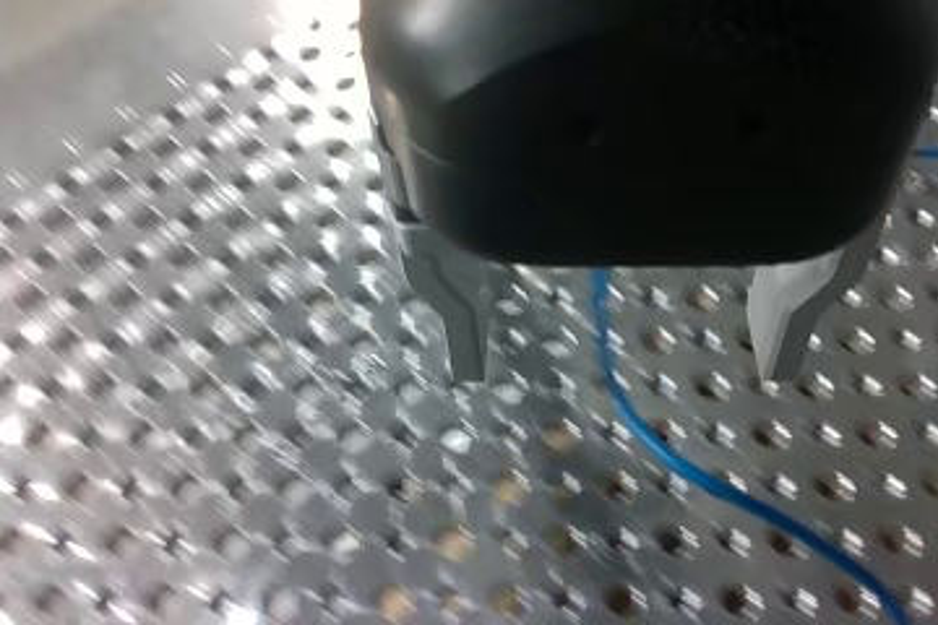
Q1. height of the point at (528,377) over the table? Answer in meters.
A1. approx. 0.000m

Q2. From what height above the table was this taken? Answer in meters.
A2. approx. 0.204m

